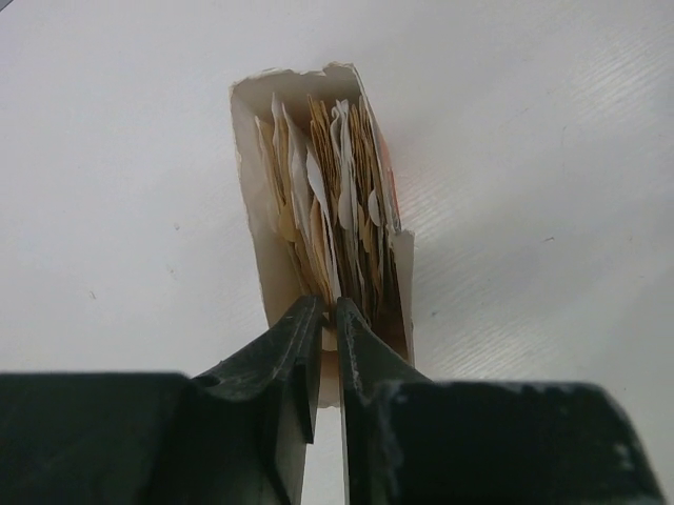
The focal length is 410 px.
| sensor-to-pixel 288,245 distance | 18 centimeters |
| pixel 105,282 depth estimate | 33 centimeters |
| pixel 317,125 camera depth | 17 centimeters |
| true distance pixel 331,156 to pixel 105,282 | 25 centimeters |
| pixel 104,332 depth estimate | 33 centimeters |
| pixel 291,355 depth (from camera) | 9 centimeters |
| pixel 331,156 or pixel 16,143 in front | pixel 331,156 |
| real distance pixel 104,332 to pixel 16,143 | 18 centimeters |
